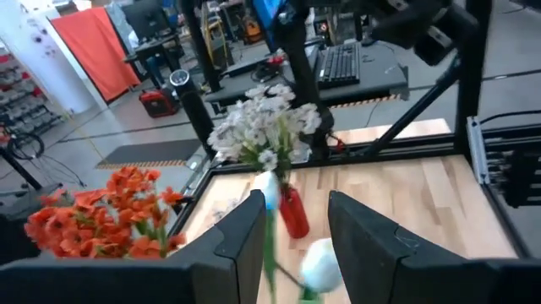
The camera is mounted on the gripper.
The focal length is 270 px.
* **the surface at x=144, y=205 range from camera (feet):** 1.2
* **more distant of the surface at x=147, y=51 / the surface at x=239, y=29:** surface at x=239, y=29
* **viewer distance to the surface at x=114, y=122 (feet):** 14.5
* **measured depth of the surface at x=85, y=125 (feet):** 15.4
